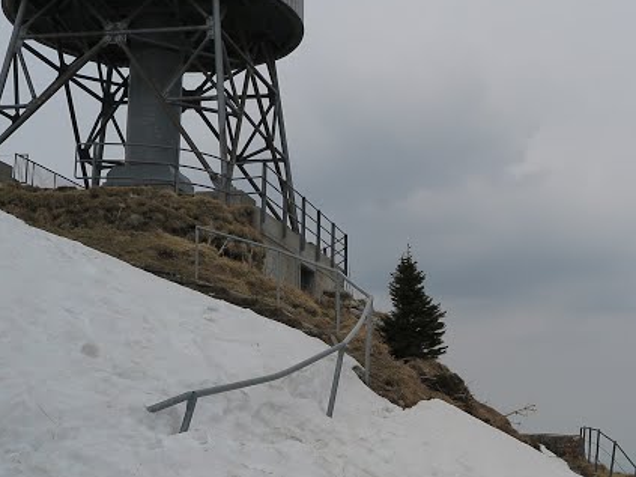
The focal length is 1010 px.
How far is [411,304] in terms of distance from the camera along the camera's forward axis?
2436cm

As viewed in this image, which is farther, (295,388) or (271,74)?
(271,74)

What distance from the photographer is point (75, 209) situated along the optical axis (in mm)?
25349

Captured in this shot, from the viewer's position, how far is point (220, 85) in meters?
31.8

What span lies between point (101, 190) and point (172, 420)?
62.2 feet

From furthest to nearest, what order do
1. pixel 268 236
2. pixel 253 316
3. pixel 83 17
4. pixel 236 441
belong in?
pixel 83 17 → pixel 268 236 → pixel 253 316 → pixel 236 441

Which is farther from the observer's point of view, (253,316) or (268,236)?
(268,236)

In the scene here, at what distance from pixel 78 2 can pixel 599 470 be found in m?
22.7

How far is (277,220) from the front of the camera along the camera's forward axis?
3171 cm

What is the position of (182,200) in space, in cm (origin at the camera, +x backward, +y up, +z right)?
(-2648, 95, -332)

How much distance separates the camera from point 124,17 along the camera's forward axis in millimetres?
35301

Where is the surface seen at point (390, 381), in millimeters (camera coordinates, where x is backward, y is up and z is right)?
(-13782, -1943, 992)

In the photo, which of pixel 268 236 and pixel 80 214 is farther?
pixel 268 236

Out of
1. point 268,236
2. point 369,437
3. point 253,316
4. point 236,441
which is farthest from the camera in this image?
point 268,236

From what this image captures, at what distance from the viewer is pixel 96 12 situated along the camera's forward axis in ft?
113

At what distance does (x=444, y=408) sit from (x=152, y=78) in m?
23.5

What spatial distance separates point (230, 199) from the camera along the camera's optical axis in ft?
100

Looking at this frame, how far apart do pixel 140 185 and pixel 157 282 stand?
17182 mm

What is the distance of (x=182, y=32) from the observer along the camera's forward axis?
3432 centimetres

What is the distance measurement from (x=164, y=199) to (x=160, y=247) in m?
5.75

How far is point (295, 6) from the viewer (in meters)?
35.1

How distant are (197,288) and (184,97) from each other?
66.8 feet

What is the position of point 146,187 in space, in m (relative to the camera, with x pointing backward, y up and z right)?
(-28.43, 1.38, -4.51)
